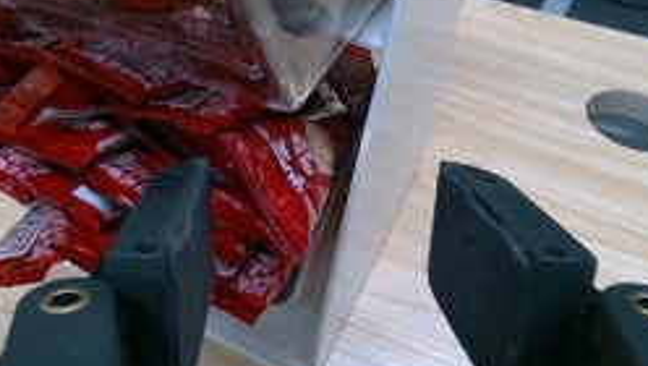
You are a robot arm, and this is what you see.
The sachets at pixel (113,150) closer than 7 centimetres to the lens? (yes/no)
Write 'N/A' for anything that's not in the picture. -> no
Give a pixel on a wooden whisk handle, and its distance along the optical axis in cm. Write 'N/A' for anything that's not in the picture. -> N/A
